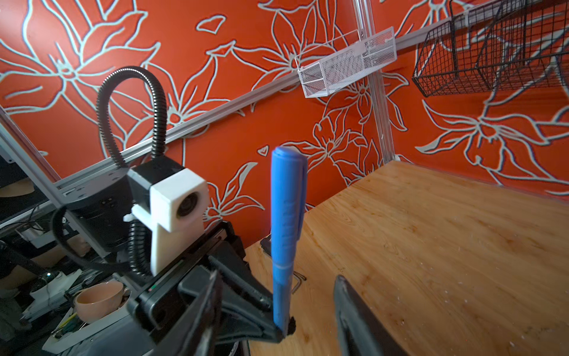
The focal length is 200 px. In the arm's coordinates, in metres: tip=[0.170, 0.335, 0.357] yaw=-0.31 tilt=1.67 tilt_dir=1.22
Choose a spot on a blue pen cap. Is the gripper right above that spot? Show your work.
Blue pen cap: at (287, 209)
Spot straight below the gripper: below the picture
Gap right in the picture ≈ 0.018 m
Gap up in the picture ≈ 0.005 m
Picture right, in the arm's axes = (cos(yaw), sin(yaw)) = (cos(-0.31), sin(-0.31)) = (0.952, -0.305)
Picture up, in the arm's axes = (-sin(yaw), cos(yaw)) = (0.305, 0.952)
Move = gap right × picture right + gap up × picture up = 0.018 × (0.952, -0.305) + 0.005 × (0.305, 0.952) = (0.019, -0.001) m
New position = tip + move = (0.170, 0.335) + (0.019, -0.001) = (0.189, 0.334) m
Length of the move = √(0.019² + (-0.001)²) = 0.019 m
Lined up (within 0.02 m)? 0.019 < 0.02, so yes
